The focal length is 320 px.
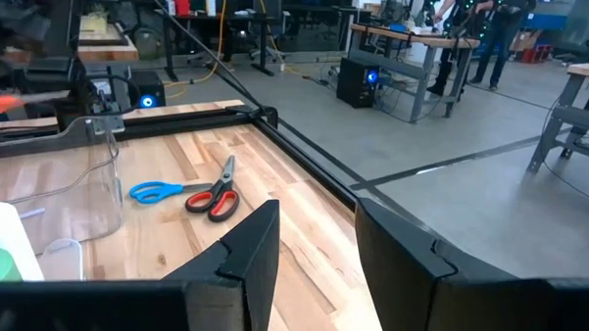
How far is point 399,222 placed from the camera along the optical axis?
87mm

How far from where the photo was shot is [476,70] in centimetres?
476.8

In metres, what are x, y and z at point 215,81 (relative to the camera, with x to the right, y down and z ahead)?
(-1.012, -1.070, 4.073)

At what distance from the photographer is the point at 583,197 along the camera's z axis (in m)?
2.307

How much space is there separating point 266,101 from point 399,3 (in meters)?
1.780

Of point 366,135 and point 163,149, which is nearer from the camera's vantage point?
point 163,149

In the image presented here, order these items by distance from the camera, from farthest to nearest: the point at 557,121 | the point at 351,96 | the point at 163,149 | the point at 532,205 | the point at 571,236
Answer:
the point at 351,96 → the point at 557,121 → the point at 532,205 → the point at 571,236 → the point at 163,149

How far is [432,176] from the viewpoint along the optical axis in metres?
2.403

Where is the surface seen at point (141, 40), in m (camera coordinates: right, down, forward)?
(-2.146, -1.755, 4.450)

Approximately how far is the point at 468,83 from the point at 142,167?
17.787 feet

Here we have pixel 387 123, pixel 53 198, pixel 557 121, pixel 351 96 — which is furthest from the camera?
pixel 351 96

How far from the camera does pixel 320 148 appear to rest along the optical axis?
2.692 meters

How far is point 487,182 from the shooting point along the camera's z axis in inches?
94.20

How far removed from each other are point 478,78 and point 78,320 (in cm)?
557.0

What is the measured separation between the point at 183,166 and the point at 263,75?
4.277 meters

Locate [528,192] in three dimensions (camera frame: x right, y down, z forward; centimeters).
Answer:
(170.6, 19.6, 230.8)

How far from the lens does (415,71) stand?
3242mm

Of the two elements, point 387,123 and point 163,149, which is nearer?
point 163,149

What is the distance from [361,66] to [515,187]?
1881 millimetres

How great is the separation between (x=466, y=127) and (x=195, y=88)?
3.055m

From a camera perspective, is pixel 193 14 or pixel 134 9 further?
pixel 134 9

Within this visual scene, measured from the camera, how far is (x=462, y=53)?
10.701 ft

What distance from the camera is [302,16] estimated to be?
5.042 metres
